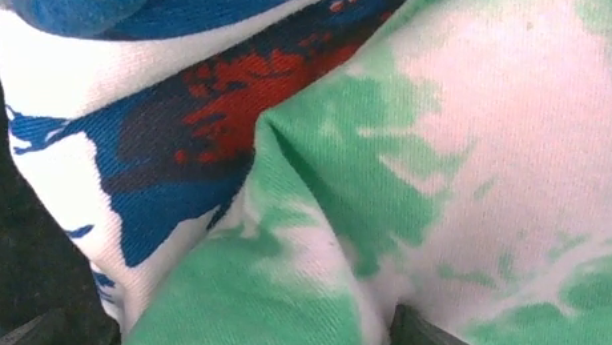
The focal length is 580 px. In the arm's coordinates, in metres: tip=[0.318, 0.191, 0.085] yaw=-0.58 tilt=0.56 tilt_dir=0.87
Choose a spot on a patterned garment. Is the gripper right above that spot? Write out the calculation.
Patterned garment: pixel (523, 179)
Going straight down, the gripper lands at: (230, 325)
Gap right in the image ≈ 0.063 m
Gap up in the image ≈ 0.041 m
Image right, in the arm's axes = (cos(yaw), sin(yaw)) = (cos(-0.58), sin(-0.58)) = (0.836, -0.548)
Image up, in the arm's axes = (-sin(yaw), cos(yaw)) = (0.548, 0.836)
Move = gap right × image right + gap up × image up = 0.063 × (0.836, -0.548) + 0.041 × (0.548, 0.836) = (0.075, 0.000) m
New position = tip + move = (0.318, 0.191) + (0.075, 0.000) = (0.393, 0.191) m
Distance to move = √(0.075² + 0.000²) = 0.075 m
Lined up (within 0.02 m)? 0.075 ≥ 0.02, so no
